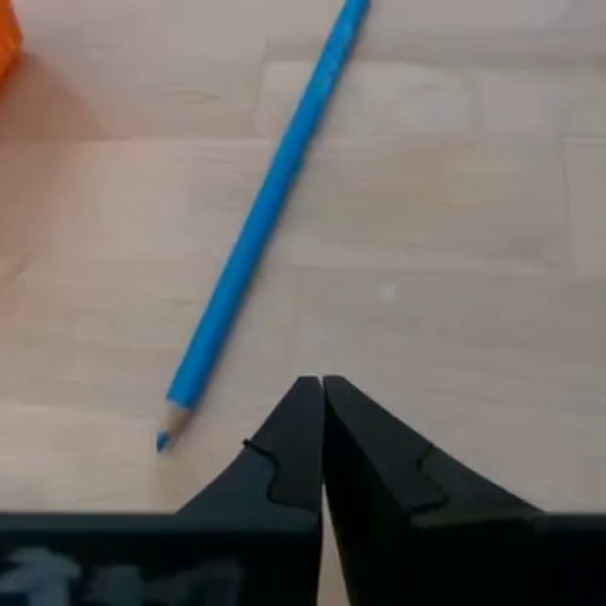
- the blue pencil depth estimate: 15 centimeters
